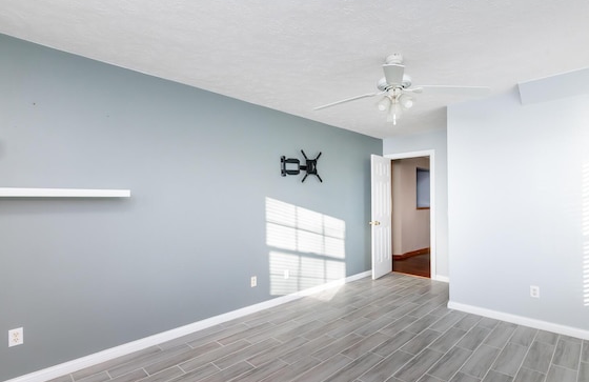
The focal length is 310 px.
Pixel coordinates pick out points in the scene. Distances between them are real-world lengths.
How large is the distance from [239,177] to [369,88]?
176 cm

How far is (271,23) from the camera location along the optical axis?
2.15 meters

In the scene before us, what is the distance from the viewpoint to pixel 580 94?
3033mm

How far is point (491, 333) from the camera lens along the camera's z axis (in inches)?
124

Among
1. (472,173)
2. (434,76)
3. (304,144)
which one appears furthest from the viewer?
(304,144)

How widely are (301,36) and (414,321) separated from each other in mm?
3112

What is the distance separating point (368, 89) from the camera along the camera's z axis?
335 cm

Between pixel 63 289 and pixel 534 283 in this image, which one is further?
pixel 534 283

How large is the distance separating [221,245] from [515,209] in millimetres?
3286

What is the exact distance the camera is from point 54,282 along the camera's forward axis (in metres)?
2.44

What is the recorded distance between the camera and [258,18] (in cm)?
209

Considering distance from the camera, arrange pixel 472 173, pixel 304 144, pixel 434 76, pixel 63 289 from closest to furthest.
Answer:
pixel 63 289
pixel 434 76
pixel 472 173
pixel 304 144

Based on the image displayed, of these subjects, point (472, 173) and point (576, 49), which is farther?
point (472, 173)

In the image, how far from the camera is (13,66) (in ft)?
7.63

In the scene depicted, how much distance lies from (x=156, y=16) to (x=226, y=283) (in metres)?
2.64

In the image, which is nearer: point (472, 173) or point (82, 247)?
point (82, 247)

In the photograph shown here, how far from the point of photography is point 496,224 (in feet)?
11.6

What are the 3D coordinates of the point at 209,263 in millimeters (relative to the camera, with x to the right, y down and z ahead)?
(-922, 791, 3377)

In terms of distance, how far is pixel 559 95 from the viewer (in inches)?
123

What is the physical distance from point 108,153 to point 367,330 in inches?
119

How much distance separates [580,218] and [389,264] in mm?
3094

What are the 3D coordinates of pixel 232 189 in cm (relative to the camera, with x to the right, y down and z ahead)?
(-72, -1, 363)

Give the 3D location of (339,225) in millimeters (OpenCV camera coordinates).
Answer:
(726, 566, 5045)
